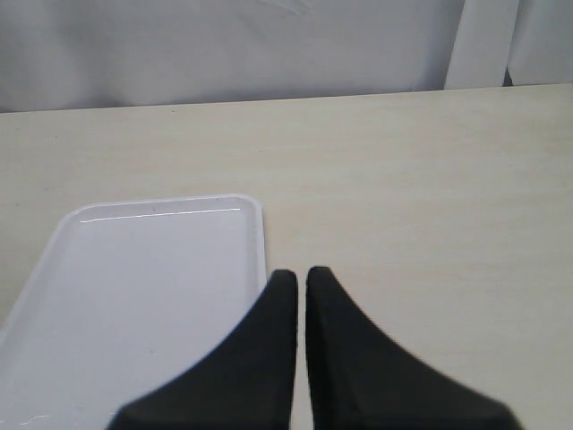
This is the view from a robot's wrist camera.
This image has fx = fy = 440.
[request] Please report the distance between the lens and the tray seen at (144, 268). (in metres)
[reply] 0.390 metres
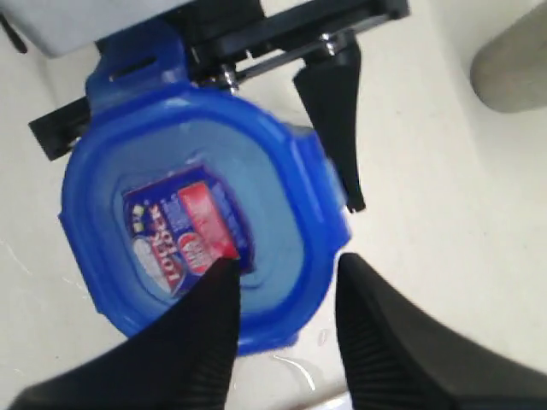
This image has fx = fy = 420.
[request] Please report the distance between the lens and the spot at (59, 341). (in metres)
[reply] 0.278 metres
